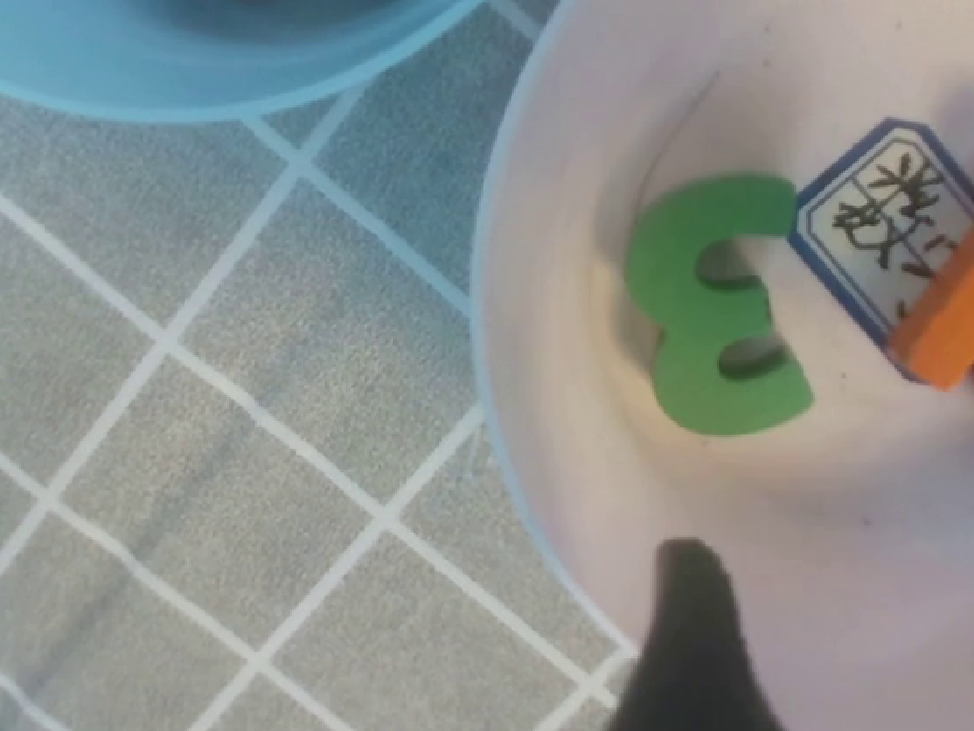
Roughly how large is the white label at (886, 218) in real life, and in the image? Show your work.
Real size: about 2.3 cm
Edges: (838, 161), (933, 273)
Size in the image = sqrt((933 - 838)^2 + (273 - 161)^2) = 147 px
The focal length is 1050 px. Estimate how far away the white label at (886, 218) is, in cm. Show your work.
Distance = focal length * real size / size in the image = 1050 * 2.3 / 147 = 16.4 cm
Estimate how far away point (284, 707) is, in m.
0.203
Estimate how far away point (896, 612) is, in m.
0.160
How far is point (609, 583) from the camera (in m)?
0.141
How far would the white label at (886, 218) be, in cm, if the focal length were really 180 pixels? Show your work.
Distance = focal length * real size / size in the image = 180 * 2.3 / 147 = 2.8 cm
